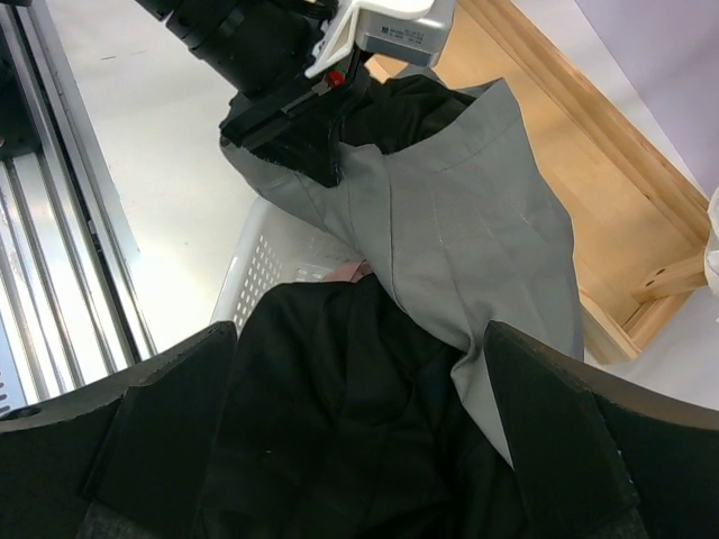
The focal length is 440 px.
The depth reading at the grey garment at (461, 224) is 35 centimeters.
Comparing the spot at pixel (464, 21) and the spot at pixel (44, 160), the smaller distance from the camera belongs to the spot at pixel (44, 160).
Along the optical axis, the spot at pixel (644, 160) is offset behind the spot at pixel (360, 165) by 22 centimeters.
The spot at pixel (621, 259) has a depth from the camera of 54 centimeters.
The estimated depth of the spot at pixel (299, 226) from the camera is 43 centimeters.
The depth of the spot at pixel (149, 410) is 9 centimeters.
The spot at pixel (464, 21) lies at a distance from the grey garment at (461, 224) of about 41 centimeters.
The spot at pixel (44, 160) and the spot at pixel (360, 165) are 37 centimeters apart.
